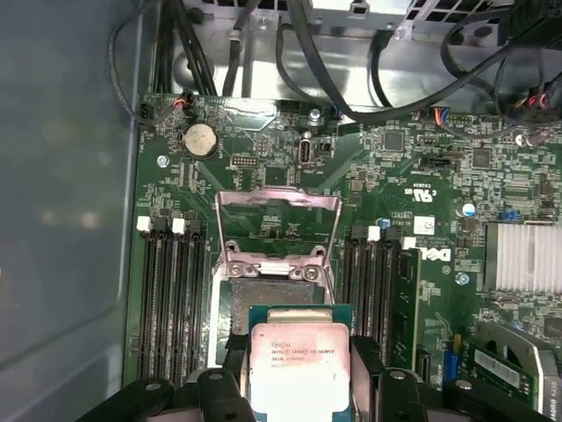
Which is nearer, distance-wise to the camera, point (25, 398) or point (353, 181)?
point (25, 398)

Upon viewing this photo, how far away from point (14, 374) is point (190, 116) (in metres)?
0.16

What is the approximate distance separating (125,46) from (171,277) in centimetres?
13.8

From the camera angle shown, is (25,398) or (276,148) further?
(276,148)

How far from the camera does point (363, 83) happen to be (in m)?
0.24

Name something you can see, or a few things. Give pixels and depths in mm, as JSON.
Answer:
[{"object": "open socket", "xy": [263, 294], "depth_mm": 216}, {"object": "cpu", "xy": [299, 360], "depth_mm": 149}]

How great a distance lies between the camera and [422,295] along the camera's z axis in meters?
0.22

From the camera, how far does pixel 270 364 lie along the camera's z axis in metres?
0.15

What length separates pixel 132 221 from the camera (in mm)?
218

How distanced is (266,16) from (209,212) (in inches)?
5.47

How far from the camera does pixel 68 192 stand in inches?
5.98

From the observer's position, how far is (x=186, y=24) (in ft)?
0.75

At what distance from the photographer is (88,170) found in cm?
16.7

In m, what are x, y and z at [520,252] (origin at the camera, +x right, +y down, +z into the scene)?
(0.149, 0.023, 0.213)

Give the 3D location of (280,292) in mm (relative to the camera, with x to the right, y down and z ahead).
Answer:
(1, 47, 216)

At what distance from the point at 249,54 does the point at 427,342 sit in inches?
8.84

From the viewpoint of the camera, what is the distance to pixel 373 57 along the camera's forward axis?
0.23 m

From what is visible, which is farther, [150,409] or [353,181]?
[353,181]
